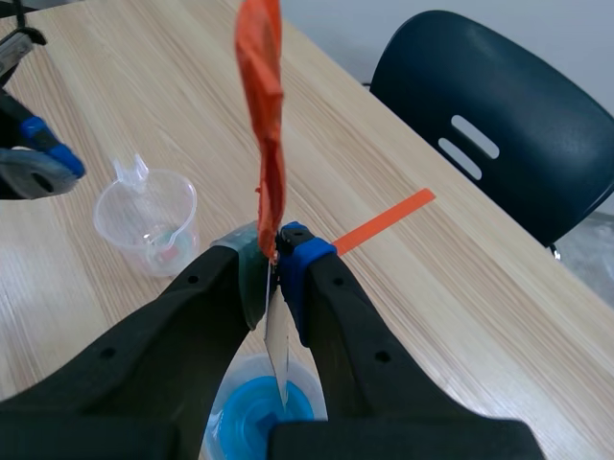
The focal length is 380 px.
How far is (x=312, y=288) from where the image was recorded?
0.09m

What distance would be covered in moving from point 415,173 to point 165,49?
46.1cm

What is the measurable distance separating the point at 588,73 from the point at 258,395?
106.2 cm

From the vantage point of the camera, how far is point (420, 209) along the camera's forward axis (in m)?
0.49

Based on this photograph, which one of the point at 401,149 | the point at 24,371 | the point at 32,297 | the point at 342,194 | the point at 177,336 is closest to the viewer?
the point at 177,336

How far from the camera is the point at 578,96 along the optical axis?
53.2 centimetres

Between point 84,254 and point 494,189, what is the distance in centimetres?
62.0

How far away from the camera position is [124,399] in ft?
0.20

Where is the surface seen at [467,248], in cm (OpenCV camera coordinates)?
(19.1, 2.6, 46.3)

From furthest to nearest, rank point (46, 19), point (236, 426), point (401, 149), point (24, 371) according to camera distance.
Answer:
1. point (46, 19)
2. point (401, 149)
3. point (24, 371)
4. point (236, 426)

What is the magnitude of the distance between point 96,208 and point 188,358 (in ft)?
1.05

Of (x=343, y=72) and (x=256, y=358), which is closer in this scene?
(x=256, y=358)

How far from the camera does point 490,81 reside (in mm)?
587

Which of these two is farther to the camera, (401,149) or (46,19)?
(46,19)

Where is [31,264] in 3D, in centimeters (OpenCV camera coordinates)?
(-31.0, 4.0, 40.7)

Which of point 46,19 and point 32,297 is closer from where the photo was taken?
point 32,297

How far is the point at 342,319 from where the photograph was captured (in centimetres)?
7.6

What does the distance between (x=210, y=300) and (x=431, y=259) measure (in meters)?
0.40

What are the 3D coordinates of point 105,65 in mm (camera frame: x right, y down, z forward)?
(-331, -259, 590)

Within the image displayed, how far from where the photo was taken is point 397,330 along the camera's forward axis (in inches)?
15.81

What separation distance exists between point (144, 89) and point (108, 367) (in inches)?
23.65

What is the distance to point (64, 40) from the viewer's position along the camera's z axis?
61.6 centimetres

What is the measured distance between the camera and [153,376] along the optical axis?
68 mm
